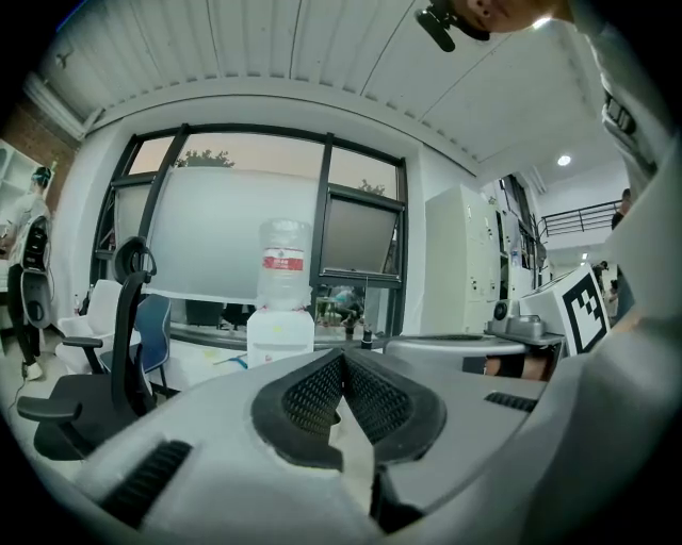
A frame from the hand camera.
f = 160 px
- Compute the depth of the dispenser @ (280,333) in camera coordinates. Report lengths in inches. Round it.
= 26
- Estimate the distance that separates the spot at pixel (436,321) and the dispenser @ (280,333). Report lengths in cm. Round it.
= 117
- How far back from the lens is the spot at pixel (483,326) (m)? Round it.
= 1.01
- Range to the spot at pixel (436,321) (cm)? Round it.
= 117
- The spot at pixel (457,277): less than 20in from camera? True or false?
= False
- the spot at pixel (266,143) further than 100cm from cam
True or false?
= True
